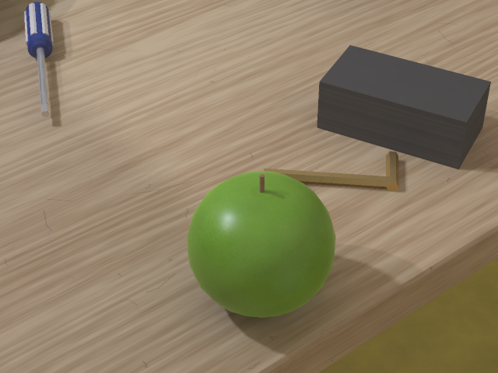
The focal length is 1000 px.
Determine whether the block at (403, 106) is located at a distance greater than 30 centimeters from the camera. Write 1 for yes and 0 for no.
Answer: 1
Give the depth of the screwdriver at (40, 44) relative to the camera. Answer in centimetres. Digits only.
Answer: 73.4
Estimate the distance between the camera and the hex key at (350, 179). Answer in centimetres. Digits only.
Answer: 62.6
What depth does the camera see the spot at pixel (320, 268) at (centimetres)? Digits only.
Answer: 51.3
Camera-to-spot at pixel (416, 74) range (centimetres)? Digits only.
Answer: 66.3
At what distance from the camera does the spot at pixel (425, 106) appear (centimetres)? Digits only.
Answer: 63.4
